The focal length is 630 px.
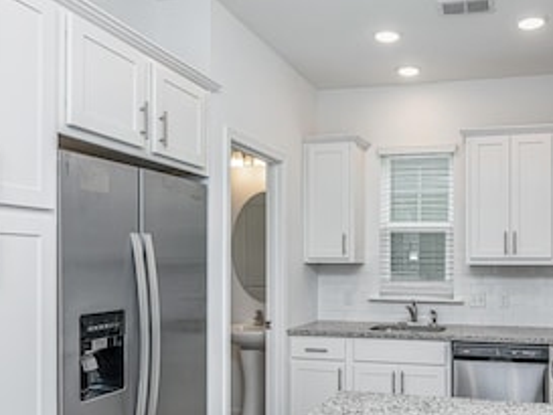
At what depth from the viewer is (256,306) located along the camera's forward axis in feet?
16.6

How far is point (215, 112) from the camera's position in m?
3.42

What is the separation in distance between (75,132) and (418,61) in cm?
263

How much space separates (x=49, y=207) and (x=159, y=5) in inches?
67.5

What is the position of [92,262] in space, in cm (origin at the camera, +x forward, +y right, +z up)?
(239, -67, -21)

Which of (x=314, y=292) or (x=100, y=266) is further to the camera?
(x=314, y=292)

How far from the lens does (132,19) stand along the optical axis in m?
3.34

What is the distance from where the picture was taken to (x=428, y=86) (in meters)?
4.77

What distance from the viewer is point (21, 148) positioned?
2.14m

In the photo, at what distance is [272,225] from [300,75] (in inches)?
45.9

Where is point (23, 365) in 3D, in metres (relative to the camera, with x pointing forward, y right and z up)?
(2.06, -0.80, -0.51)

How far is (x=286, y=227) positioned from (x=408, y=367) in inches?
48.3

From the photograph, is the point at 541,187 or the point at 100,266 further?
the point at 541,187

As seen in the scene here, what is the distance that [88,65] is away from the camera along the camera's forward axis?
2.45 m

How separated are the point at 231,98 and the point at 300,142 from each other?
43.4 inches

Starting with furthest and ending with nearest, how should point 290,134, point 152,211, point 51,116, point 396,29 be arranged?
point 290,134 → point 396,29 → point 152,211 → point 51,116

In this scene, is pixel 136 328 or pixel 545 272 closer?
pixel 136 328

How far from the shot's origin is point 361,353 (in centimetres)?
399

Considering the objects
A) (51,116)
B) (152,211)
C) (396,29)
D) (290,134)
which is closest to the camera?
(51,116)

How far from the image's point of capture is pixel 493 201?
4157 millimetres

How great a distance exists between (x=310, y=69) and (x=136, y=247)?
242 cm

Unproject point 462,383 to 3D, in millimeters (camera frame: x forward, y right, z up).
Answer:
(3708, 1158, -1093)

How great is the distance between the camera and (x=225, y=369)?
328 cm
